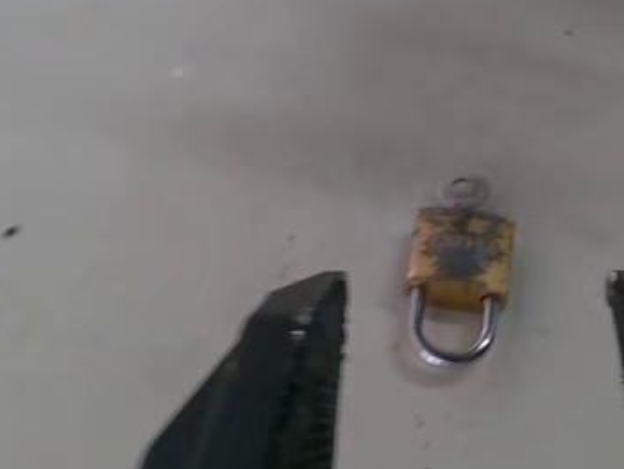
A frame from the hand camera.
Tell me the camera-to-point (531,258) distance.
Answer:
about 0.165 metres
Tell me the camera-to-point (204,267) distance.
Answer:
about 0.170 metres
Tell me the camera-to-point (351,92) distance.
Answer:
about 0.208 metres
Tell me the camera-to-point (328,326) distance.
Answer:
about 0.088 metres
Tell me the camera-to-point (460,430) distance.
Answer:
about 0.133 metres
